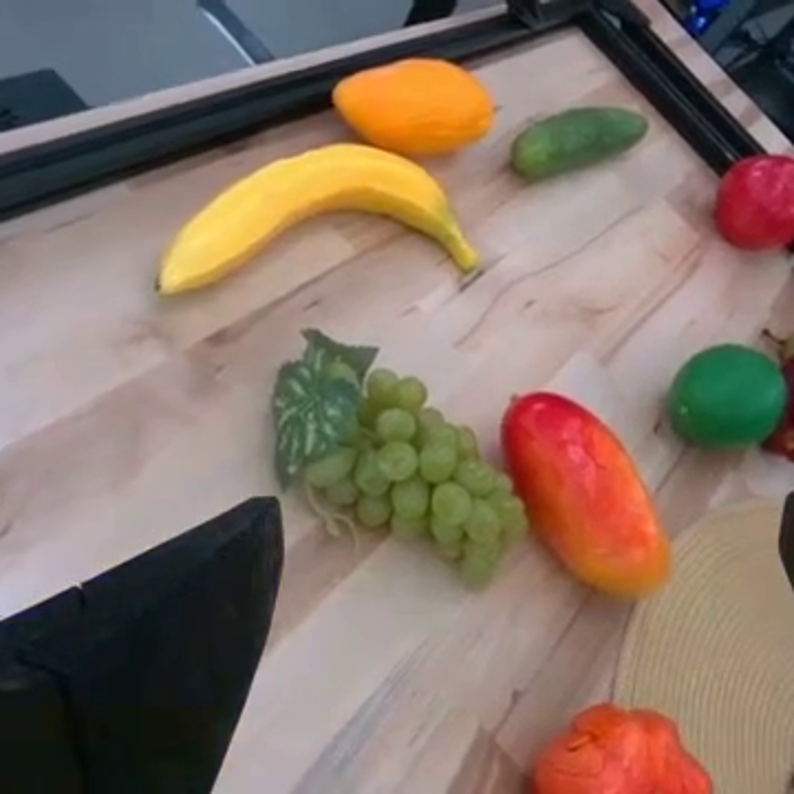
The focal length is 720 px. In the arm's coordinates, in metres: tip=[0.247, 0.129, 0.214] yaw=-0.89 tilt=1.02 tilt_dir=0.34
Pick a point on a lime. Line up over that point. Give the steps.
Lime: at (728, 395)
Going straight down, the gripper lands at: (218, 738)
Error right in the picture ≈ 0.268 m
Error up in the picture ≈ 0.214 m
Picture right, in the arm's axes = (cos(yaw), sin(yaw)) = (cos(-0.89), sin(-0.89)) = (0.629, -0.777)
Picture up, in the arm's axes = (-sin(yaw), cos(yaw)) = (0.777, 0.629)
Move = error right · picture right + error up · picture up = 0.268 · (0.629, -0.777) + 0.214 · (0.777, 0.629) = (0.335, -0.074) m
Goal = tip + move = (0.247, 0.129) + (0.335, -0.074) = (0.582, 0.055) m
Length of the move = √(0.335² + (-0.074)²) = 0.343 m
Already lined up (within 0.02 m)? 0.343 ≥ 0.02, so no
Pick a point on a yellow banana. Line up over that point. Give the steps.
Yellow banana: at (345, 175)
Going straight down, the gripper lands at: (218, 738)
Error right in the picture ≈ 0.005 m
Error up in the picture ≈ 0.286 m
Picture right, in the arm's axes = (cos(yaw), sin(yaw)) = (cos(-0.89), sin(-0.89)) = (0.629, -0.777)
Picture up, in the arm's axes = (-sin(yaw), cos(yaw)) = (0.777, 0.629)
Move = error right · picture right + error up · picture up = 0.005 · (0.629, -0.777) + 0.286 · (0.777, 0.629) = (0.225, 0.176) m
Goal = tip + move = (0.247, 0.129) + (0.225, 0.176) = (0.472, 0.305) m
Length of the move = √(0.225² + 0.176²) = 0.286 m
Already lined up (within 0.02 m)? 0.286 ≥ 0.02, so no
